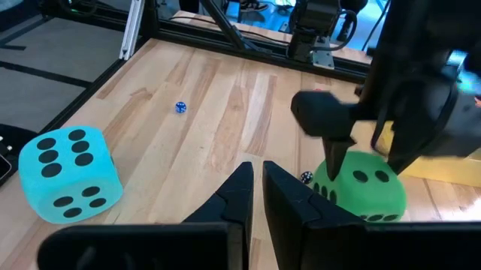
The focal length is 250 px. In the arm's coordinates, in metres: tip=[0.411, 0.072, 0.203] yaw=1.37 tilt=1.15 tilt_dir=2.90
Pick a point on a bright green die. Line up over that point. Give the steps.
Bright green die: at (366, 188)
Where the gripper would land: below the image
Offset right in the image ≈ 0.139 m
Offset up in the image ≈ 0.081 m
Image right, in the arm's axes = (cos(yaw), sin(yaw)) = (cos(1.37), sin(1.37)) = (0.199, 0.980)
Image up, in the arm's axes = (-sin(yaw), cos(yaw)) = (-0.980, 0.199)
Move = offset right × image right + offset up × image up = 0.139 × (0.199, 0.980) + 0.081 × (-0.980, 0.199) = (-0.052, 0.152) m
New position = tip + move = (0.411, 0.072) + (-0.052, 0.152) = (0.359, 0.224) m
Length of the move = √((-0.052)² + 0.152²) = 0.161 m
Lined up before the move (within 0.02 m)? 0.161 ≥ 0.02, so no
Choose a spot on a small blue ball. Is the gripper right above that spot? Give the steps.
Small blue ball: at (181, 107)
Where the gripper would land: below the image
Offset right in the image ≈ -0.096 m
Offset up in the image ≈ 0.272 m
Image right, in the arm's axes = (cos(yaw), sin(yaw)) = (cos(1.37), sin(1.37)) = (0.199, 0.980)
Image up, in the arm's axes = (-sin(yaw), cos(yaw)) = (-0.980, 0.199)
Move = offset right × image right + offset up × image up = -0.096 × (0.199, 0.980) + 0.272 × (-0.980, 0.199) = (-0.286, -0.040) m
New position = tip + move = (0.411, 0.072) + (-0.286, -0.040) = (0.125, 0.032) m
Length of the move = √((-0.286)² + (-0.040)²) = 0.289 m
Lined up (within 0.02 m)? 0.289 ≥ 0.02, so no
